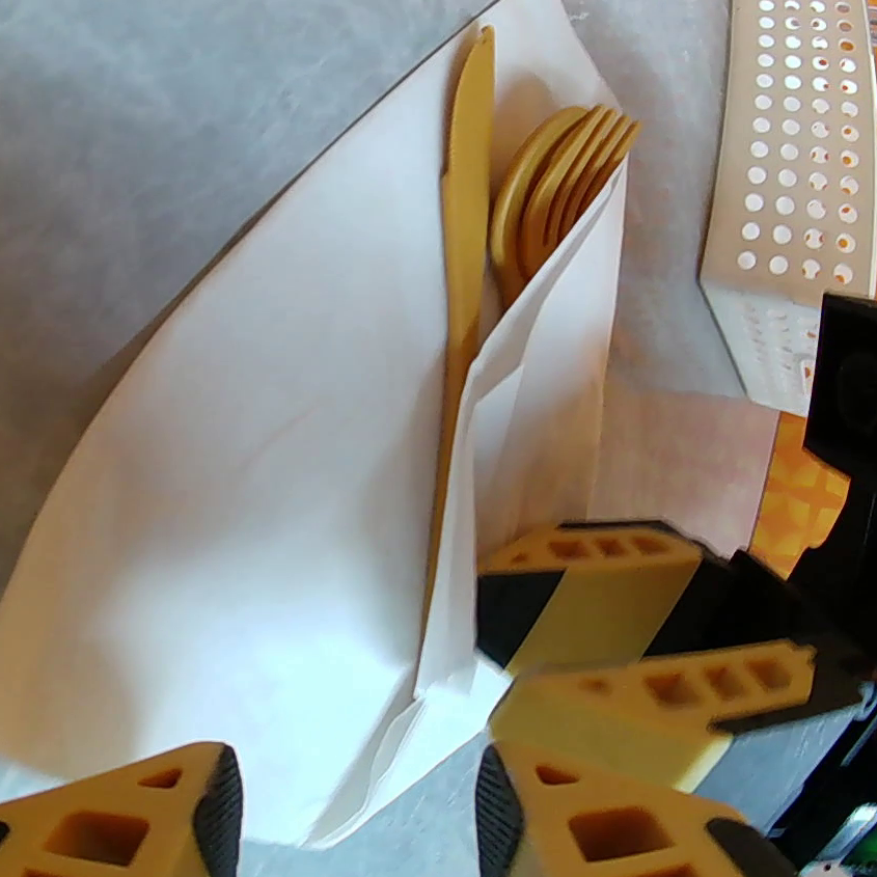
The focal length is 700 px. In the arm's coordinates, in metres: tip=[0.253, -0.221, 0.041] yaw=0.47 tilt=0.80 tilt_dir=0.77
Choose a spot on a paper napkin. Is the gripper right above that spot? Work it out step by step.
Paper napkin: at (254, 482)
Spot straight below the gripper: (179, 649)
Error right in the picture ≈ 0.018 m
Error up in the picture ≈ 0.027 m
Picture right, in the arm's axes = (cos(yaw), sin(yaw)) = (cos(0.47), sin(0.47)) = (0.892, 0.453)
Picture up, in the arm's axes = (-sin(yaw), cos(yaw)) = (-0.453, 0.892)
Move = error right * picture right + error up * picture up = 0.018 * (0.892, 0.453) + 0.027 * (-0.453, 0.892) = (0.004, 0.032) m
Goal = tip + move = (0.253, -0.221) + (0.004, 0.032) = (0.257, -0.189) m
Length of the move = sqrt(0.004^2 + 0.032^2) = 0.032 m
Lined up (within 0.02 m)? 0.032 >= 0.02, so no
